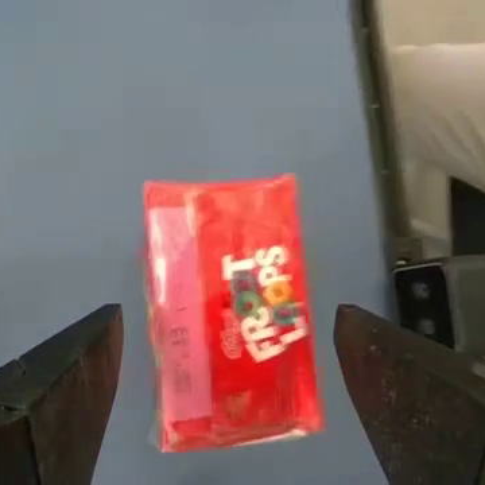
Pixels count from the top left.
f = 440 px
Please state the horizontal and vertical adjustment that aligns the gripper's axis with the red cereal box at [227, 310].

0.1 cm left, 0.4 cm up.

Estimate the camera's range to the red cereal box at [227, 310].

Approximately 10.8 cm.

